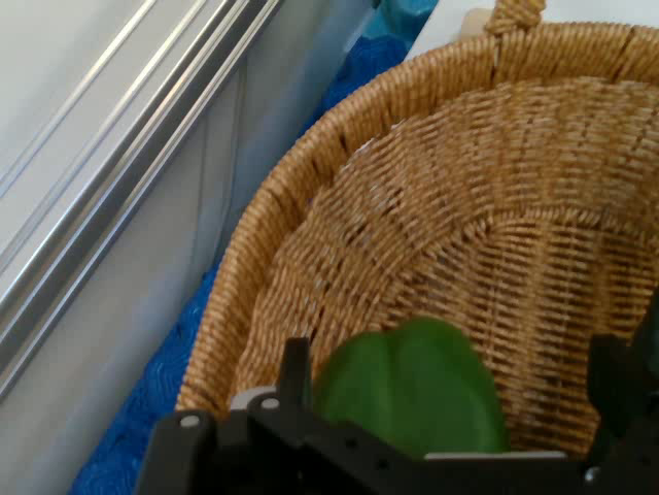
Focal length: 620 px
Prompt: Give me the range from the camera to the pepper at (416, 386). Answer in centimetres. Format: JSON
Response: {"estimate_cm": 20}

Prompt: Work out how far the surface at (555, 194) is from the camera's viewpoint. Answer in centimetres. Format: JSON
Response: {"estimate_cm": 28}

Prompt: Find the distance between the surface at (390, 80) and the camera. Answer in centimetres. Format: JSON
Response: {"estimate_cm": 23}

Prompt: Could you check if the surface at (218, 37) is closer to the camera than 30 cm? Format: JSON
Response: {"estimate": false}

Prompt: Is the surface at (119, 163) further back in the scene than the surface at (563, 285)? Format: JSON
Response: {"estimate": true}

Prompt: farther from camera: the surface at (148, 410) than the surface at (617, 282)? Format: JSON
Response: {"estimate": true}

